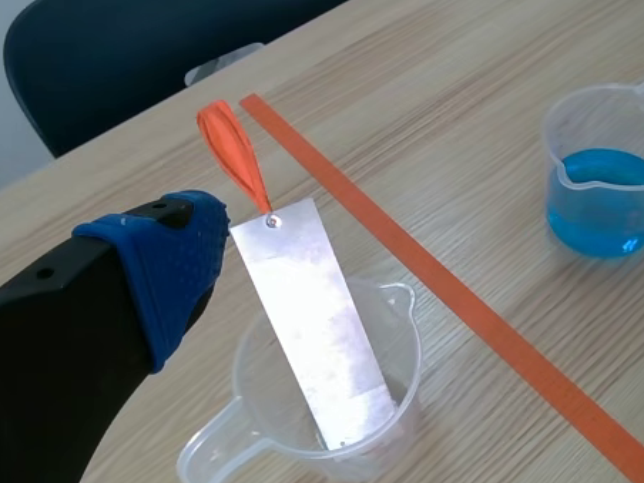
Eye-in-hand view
Of the dark blue chair and the metal strip, the more remote from the camera is the dark blue chair.
As the crow flies, the dark blue chair at [177, 7] to the metal strip at [312, 318] is 49.3cm.
Relative to the camera, the orange-red tag sits at a depth of 26.3cm.
The width across the orange-red tag works out to 1.6cm.
